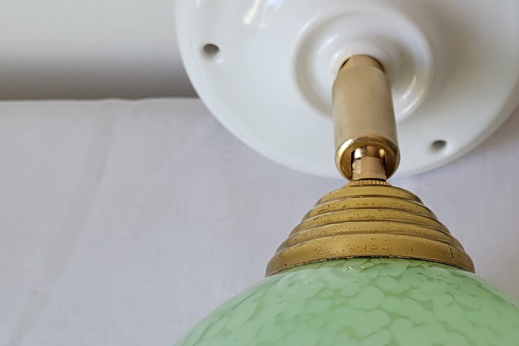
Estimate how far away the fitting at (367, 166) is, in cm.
30.6
